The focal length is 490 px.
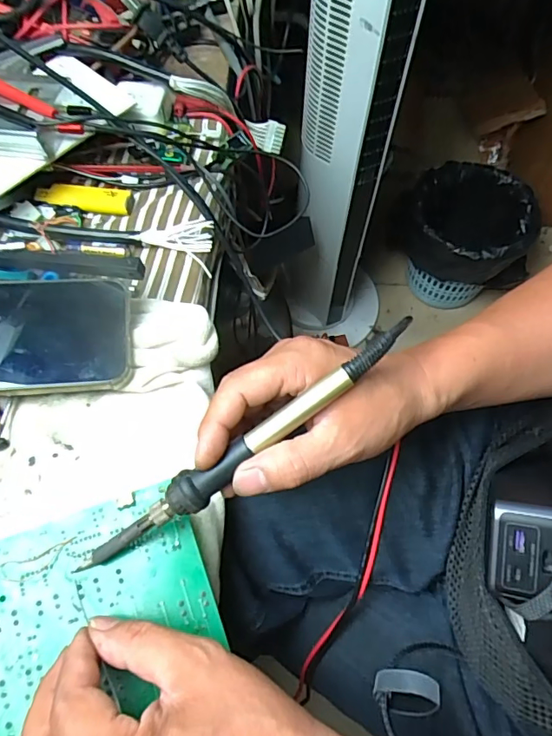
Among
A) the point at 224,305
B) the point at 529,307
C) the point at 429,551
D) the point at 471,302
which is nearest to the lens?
the point at 529,307

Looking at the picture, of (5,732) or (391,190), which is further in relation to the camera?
(391,190)

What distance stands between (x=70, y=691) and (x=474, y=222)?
99.8cm

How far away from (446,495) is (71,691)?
26.9 centimetres

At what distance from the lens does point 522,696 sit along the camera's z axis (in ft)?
0.91

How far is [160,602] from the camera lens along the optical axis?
0.889ft

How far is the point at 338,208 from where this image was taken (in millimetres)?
772

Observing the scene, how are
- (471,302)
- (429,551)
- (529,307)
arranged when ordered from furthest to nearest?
(471,302) → (429,551) → (529,307)

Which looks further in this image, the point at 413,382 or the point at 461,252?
the point at 461,252

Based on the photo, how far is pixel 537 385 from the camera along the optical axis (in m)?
0.33

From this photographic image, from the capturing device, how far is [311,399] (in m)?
0.26

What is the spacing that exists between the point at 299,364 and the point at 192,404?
9.9 centimetres

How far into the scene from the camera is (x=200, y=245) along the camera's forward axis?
1.286ft

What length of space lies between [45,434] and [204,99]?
327mm

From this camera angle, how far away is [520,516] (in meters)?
0.26

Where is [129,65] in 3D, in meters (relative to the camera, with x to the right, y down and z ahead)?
(-0.123, -0.254, 0.414)

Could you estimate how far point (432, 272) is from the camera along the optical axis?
99.8 centimetres

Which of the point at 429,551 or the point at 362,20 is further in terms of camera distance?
the point at 362,20

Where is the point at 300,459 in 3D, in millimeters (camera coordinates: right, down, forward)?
(13, 47, 253)

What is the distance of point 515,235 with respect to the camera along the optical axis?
0.97 meters

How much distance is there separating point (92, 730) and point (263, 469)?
0.411ft

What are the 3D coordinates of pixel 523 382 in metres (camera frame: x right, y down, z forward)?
(0.161, 0.009, 0.321)

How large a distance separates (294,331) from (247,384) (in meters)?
0.85
